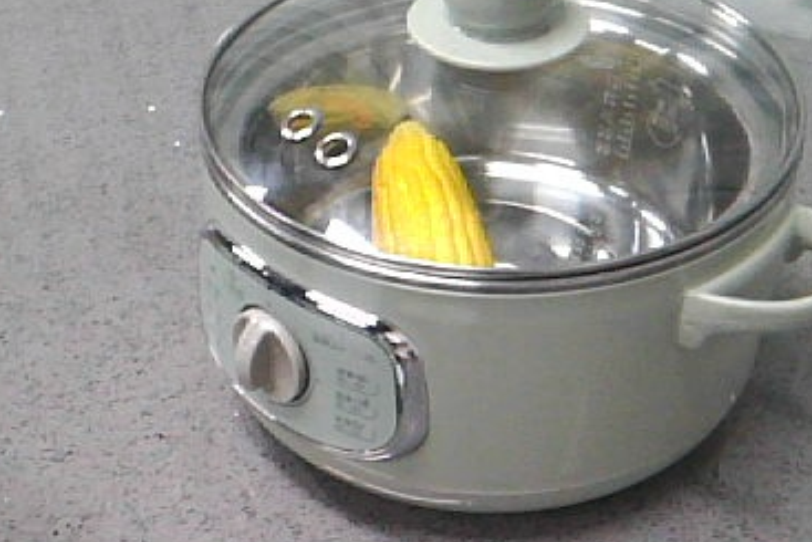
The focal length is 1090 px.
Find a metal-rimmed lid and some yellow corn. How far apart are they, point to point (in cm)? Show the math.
Metal-rimmed lid: at (622, 133), depth ≈ 49.0 cm
Yellow corn: at (425, 209), depth ≈ 46.2 cm
Offset across the image ≈ 9.8 cm
Depth offset = 49.0 − 46.2 = 2.8 cm
Total distance = √(offset across the image² + depth offset²) = √(9.8² + 2.8²) = 10.2 cm
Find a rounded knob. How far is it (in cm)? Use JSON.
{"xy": [268, 359], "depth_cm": 41.2}
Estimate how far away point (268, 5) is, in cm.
48.7
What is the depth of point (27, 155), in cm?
68.2
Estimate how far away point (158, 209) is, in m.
0.635
